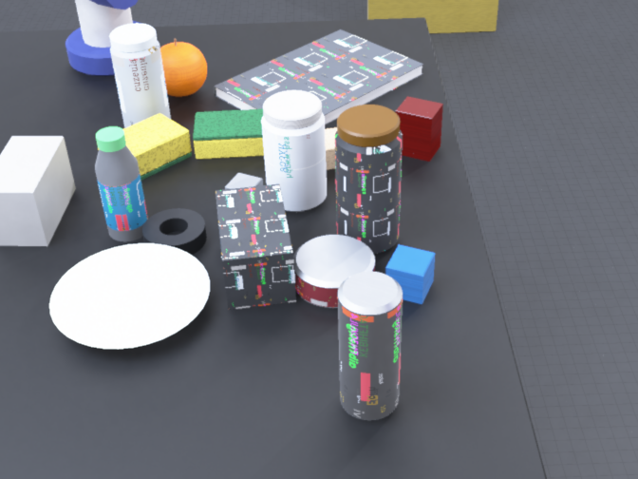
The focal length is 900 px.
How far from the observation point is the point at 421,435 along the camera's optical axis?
784 mm

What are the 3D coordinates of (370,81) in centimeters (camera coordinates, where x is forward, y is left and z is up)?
(126.1, -7.2, 22.1)

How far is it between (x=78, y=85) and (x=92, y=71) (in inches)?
1.21

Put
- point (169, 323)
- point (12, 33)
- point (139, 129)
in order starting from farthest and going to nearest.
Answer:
1. point (12, 33)
2. point (139, 129)
3. point (169, 323)

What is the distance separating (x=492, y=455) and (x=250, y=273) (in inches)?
11.52

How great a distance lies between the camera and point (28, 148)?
1036 millimetres

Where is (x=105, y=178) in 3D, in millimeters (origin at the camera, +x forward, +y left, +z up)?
(964, 227, 65)

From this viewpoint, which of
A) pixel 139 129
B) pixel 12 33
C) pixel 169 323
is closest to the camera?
pixel 169 323

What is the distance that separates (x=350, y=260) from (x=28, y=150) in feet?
1.312

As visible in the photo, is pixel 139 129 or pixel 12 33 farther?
pixel 12 33

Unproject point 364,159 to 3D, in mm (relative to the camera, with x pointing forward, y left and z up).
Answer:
(901, -45, 80)

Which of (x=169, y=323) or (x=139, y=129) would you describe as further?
(x=139, y=129)

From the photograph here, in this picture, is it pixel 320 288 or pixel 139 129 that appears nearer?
pixel 320 288

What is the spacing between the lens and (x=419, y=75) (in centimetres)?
130.3

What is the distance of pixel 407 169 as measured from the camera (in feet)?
3.652

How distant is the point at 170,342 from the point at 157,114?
0.385 meters

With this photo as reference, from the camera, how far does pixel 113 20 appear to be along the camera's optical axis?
1309mm

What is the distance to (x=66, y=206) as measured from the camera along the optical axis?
1072 mm

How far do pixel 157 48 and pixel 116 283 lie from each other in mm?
337

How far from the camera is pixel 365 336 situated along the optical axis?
73.2cm

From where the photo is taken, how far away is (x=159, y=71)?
114.5cm

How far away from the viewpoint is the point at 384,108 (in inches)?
36.52

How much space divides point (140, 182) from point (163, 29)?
54.0 centimetres
